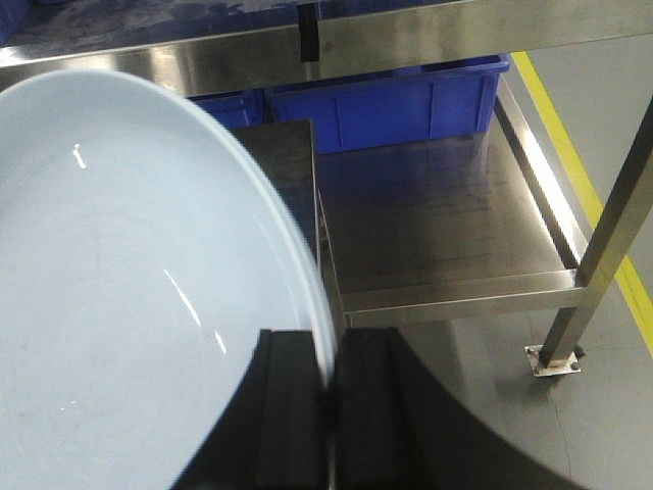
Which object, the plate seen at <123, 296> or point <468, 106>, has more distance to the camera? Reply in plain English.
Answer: Point <468, 106>.
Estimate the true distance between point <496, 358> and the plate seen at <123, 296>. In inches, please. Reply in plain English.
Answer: Roughly 44.3 in.
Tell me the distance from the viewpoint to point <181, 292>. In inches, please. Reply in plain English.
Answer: Roughly 6.3 in.
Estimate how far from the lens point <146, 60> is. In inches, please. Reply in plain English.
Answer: About 18.8 in from the camera.
